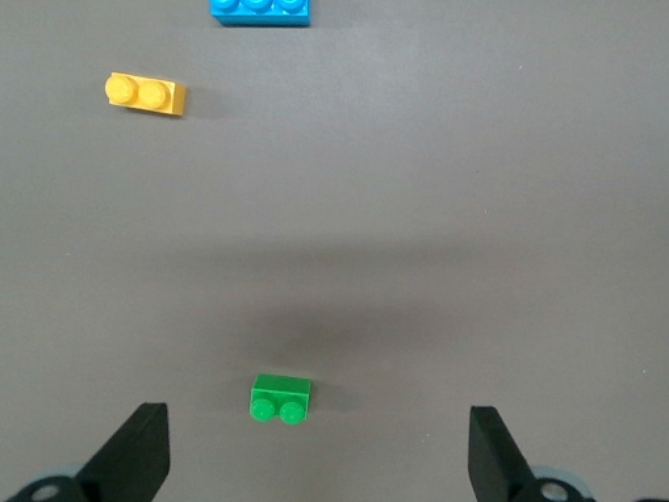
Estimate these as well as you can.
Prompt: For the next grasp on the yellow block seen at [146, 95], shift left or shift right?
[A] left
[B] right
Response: A

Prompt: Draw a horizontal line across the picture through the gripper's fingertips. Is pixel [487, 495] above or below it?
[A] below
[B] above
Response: A

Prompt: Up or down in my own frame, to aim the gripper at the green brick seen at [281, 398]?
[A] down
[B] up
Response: A

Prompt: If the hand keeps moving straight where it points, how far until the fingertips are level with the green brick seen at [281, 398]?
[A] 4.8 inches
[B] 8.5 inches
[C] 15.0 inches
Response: C

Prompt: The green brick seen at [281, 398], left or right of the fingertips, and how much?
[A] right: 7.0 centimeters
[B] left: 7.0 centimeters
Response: B

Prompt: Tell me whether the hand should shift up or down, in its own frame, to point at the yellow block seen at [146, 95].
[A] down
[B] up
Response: B

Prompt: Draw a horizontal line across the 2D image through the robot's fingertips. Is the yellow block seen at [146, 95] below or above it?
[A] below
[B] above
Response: B

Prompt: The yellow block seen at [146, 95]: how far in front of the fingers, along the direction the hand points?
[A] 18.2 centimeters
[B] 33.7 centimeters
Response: B

